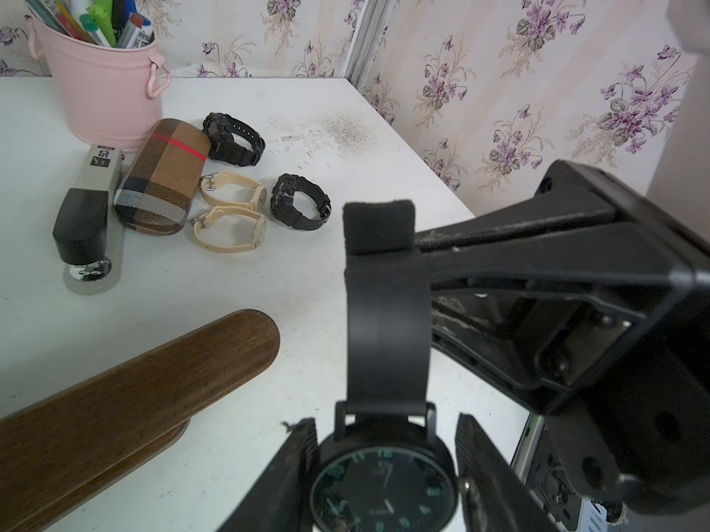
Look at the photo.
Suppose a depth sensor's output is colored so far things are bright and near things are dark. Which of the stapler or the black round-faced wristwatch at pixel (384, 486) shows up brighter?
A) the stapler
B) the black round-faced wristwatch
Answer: A
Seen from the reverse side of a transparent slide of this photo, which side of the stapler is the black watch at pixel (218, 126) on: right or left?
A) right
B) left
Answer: B
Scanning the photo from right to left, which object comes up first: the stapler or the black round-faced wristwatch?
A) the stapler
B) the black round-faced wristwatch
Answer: B
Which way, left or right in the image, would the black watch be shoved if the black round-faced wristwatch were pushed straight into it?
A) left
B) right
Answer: A
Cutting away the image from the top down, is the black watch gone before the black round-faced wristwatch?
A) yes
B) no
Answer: A
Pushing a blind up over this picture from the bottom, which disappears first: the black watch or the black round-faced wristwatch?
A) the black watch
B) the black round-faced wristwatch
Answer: B
